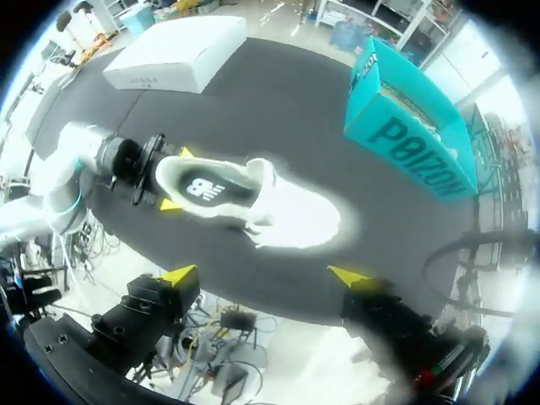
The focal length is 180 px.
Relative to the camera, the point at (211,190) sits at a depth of 28.0 centimeters.
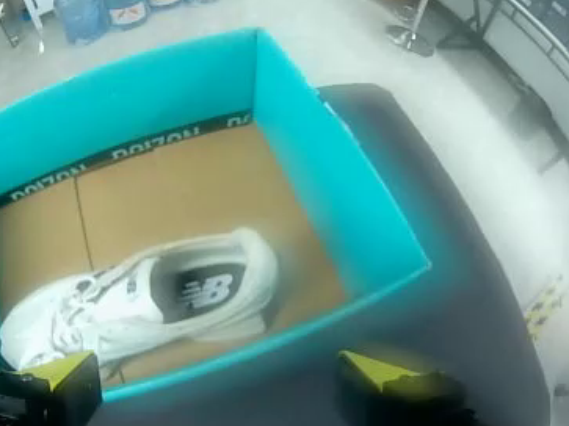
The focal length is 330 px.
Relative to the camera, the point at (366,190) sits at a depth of 26.2 centimeters.
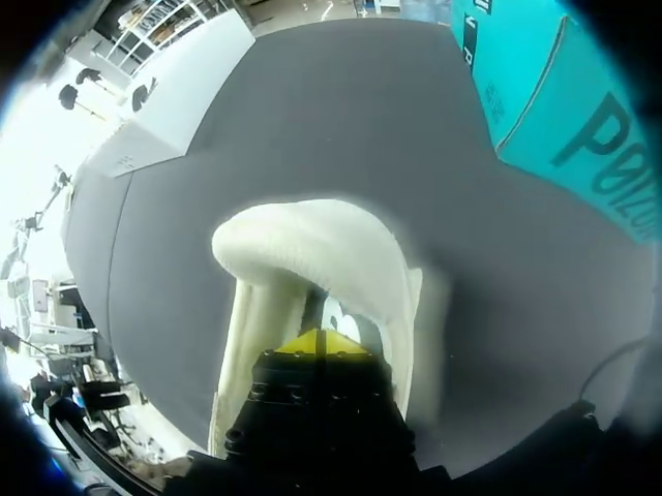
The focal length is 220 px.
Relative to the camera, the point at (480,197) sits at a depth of 13.4 centimeters.
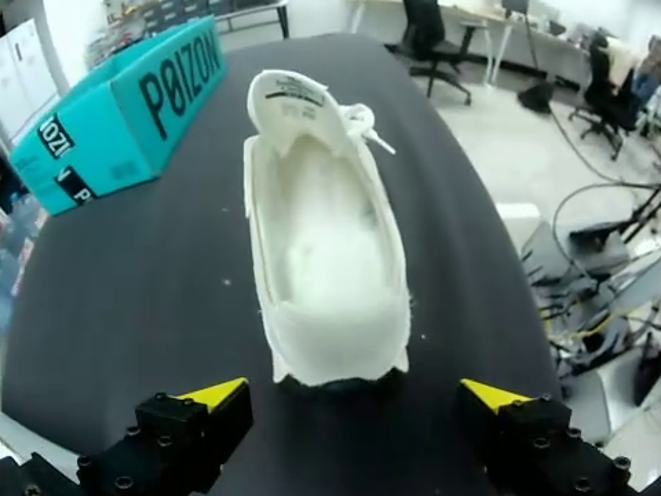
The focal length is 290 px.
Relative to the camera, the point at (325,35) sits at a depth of 71.8 centimeters.
